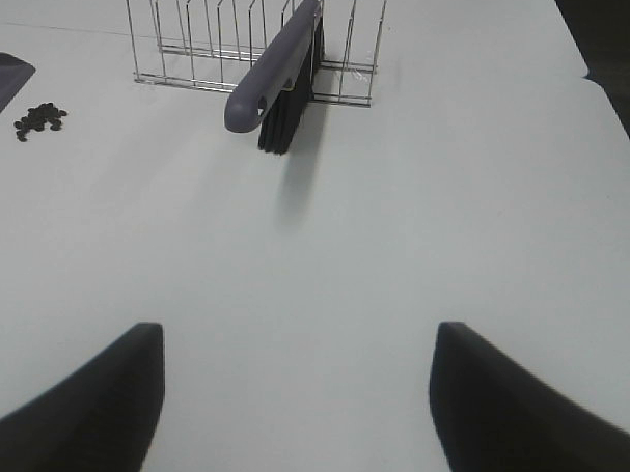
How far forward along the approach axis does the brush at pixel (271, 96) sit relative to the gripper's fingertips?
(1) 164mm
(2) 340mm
(2)
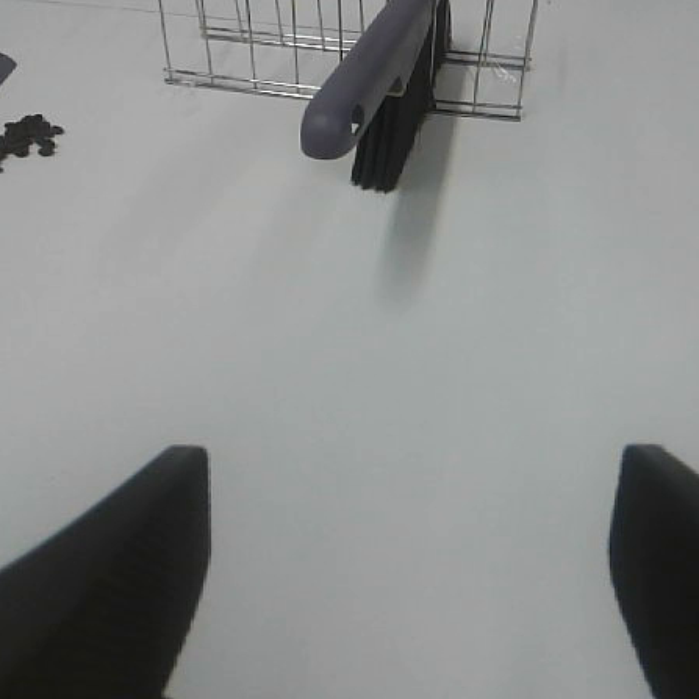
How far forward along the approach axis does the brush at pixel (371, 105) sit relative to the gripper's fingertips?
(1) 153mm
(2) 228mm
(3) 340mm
(3)
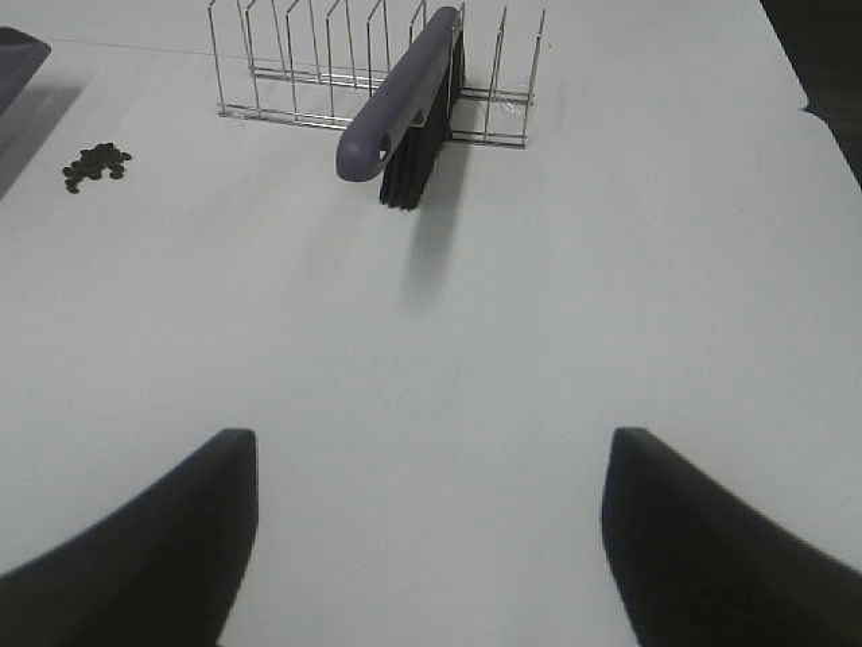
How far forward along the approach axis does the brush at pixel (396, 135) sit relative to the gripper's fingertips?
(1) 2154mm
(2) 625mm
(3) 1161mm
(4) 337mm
(4)
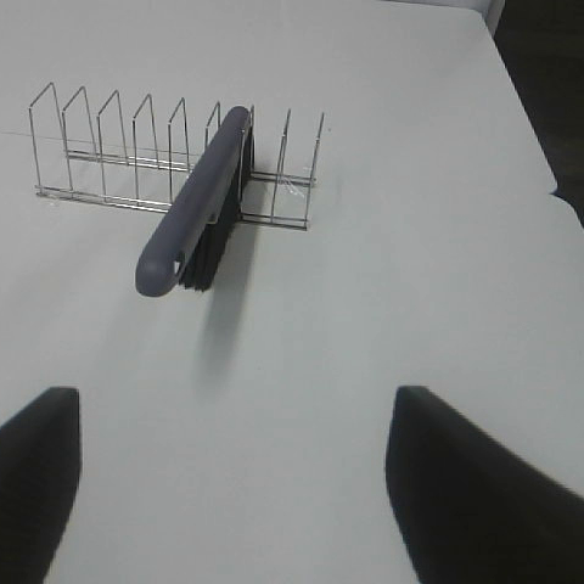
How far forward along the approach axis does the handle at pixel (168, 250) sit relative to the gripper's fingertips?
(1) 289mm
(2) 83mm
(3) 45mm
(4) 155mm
(1)
